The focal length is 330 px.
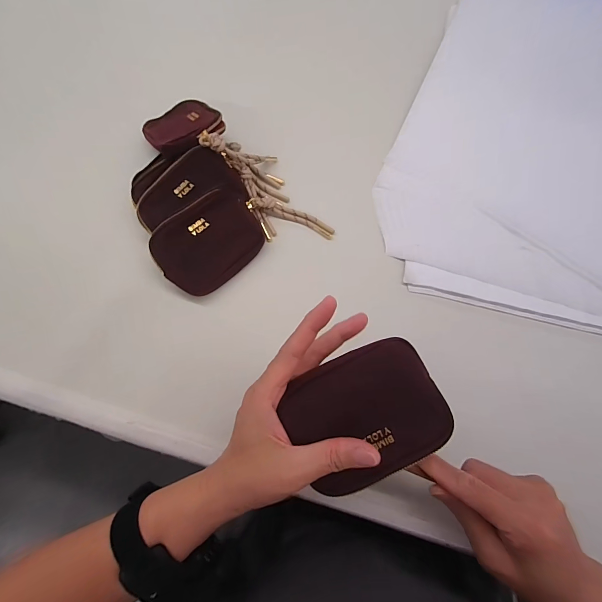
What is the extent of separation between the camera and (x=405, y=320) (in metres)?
0.37

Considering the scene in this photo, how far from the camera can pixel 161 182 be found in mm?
363

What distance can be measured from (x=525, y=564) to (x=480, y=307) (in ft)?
0.73

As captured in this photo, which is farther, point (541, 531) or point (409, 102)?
point (409, 102)

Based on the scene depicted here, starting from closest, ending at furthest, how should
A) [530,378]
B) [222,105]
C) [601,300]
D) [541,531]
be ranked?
[541,531]
[601,300]
[530,378]
[222,105]

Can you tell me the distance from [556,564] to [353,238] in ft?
1.05

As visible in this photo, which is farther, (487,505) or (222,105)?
(222,105)

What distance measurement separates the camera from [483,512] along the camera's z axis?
8.83 inches

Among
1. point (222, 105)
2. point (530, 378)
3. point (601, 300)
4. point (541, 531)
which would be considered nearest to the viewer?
point (541, 531)

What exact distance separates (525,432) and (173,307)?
1.580 feet

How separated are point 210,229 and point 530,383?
440 mm

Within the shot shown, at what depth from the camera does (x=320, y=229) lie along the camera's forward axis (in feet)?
1.29

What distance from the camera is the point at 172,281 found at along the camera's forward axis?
35.5 centimetres

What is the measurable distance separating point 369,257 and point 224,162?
20.1cm

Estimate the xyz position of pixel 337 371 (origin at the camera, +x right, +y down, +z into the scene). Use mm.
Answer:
(26, 52, 238)

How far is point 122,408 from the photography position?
0.33 m

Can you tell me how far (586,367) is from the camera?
40.9 cm

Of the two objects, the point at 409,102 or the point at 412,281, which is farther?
the point at 409,102

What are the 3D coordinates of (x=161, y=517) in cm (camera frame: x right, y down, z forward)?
(-9.9, 15.3, 23.1)

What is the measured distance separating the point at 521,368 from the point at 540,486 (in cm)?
18.5

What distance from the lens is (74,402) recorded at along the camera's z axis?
32.9 cm

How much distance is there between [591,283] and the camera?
1.147 feet

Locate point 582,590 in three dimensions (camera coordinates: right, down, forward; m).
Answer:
(0.192, 0.197, 0.222)
